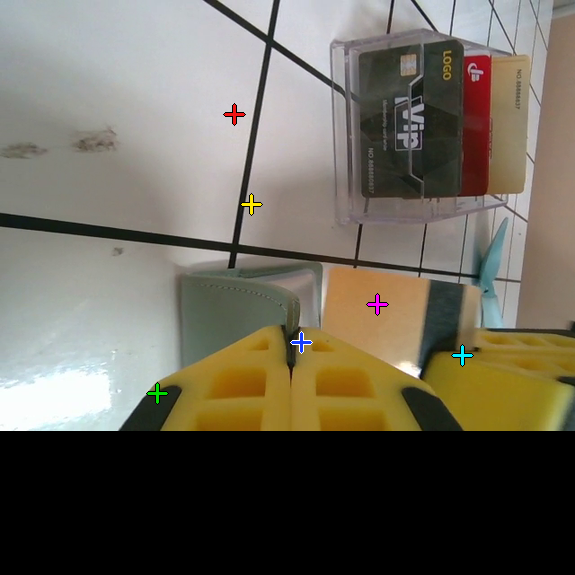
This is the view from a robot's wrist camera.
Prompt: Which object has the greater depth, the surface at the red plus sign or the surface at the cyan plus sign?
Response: surface at the red plus sign

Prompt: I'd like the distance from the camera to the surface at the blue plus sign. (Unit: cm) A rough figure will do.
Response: 8

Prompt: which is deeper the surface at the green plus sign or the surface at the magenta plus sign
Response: surface at the magenta plus sign

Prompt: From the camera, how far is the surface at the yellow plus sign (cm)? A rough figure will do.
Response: 17

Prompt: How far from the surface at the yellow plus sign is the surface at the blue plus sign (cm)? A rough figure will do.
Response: 10

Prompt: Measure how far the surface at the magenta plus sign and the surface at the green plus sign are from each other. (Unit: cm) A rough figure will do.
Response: 8

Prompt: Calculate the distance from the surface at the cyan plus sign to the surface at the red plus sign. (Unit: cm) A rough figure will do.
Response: 13

